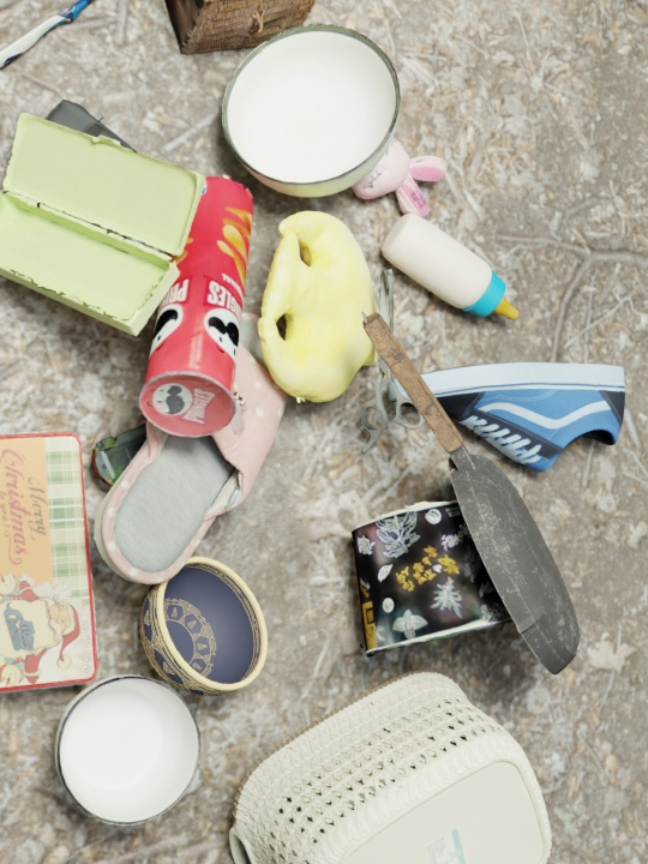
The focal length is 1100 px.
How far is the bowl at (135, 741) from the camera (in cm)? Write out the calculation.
Edges: (126, 675), (126, 826)
Actual size ≈ 12.1 cm
Apparent size = 826 - 675 = 151 px
Distance from the camera = focal length * actual size / apparent size = 1100 * 12.1 / 151 = 88.1 cm
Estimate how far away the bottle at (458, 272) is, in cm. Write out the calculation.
Edges: (390, 230), (518, 317)
Actual size ≈ 14.4 cm
Apparent size = sqrt((518 - 390)^2 + (317 - 230)^2) = 155 px
Distance from the camera = focal length * actual size / apparent size = 1100 * 14.4 / 155 = 102.2 cm
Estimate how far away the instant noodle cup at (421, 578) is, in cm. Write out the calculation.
Edges: (365, 649), (509, 616)
Actual size ≈ 12.7 cm
Apparent size = sqrt((509 - 365)^2 + (649 - 616)^2) = 148 px
Distance from the camera = focal length * actual size / apparent size = 1100 * 12.7 / 148 = 94.4 cm
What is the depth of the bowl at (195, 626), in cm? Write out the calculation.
Edges: (203, 557), (203, 694)
Actual size ≈ 11.3 cm
Apparent size = 694 - 557 = 137 px
Distance from the camera = focal length * actual size / apparent size = 1100 * 11.3 / 137 = 90.7 cm
